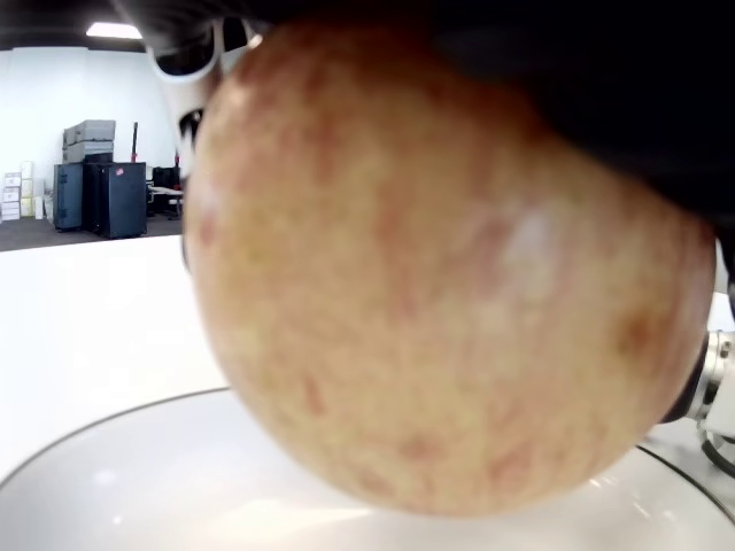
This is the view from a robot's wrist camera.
So how far away from us is point (38, 526) in this picture? I need it in cm. Leave out the unit. 7.4
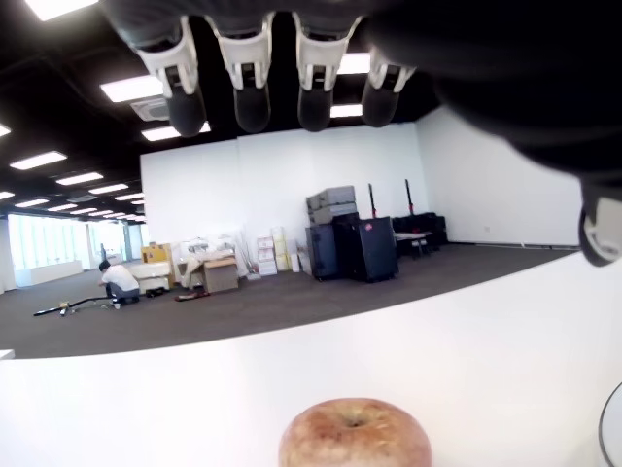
So how far away from us is the apple at (356, 435) in this picture? I need it in cm. Leave out the unit. 17.1
